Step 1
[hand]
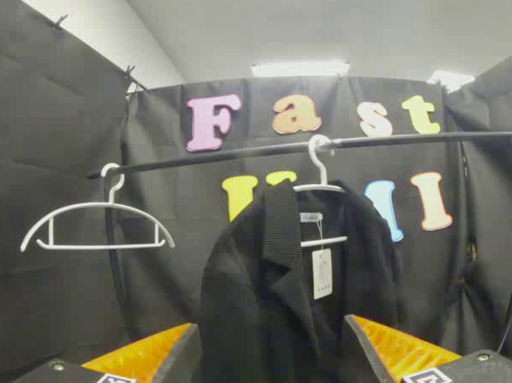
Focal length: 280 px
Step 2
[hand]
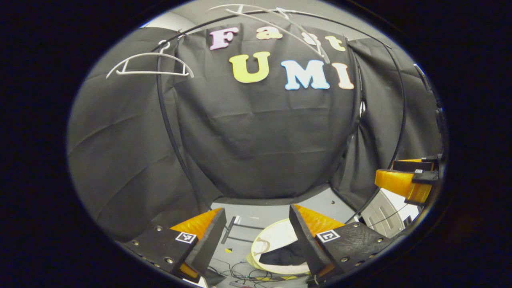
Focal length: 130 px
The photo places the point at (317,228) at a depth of 76 mm.
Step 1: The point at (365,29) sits 1894 mm from the camera.
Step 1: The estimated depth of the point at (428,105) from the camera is 1148 mm.
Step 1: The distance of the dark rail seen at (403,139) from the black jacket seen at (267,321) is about 426 mm.
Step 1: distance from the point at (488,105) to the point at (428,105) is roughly 404 mm
